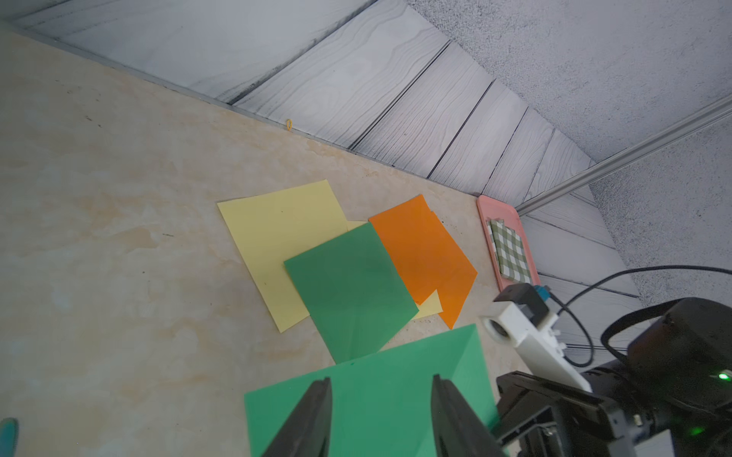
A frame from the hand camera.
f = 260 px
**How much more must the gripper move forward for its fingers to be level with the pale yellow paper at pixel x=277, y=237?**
28.6 cm

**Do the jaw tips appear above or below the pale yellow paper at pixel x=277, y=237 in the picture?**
below

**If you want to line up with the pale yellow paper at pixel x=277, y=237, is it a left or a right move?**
left

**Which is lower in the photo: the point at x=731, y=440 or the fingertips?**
the point at x=731, y=440

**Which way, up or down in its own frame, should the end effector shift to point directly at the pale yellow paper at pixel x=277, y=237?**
down

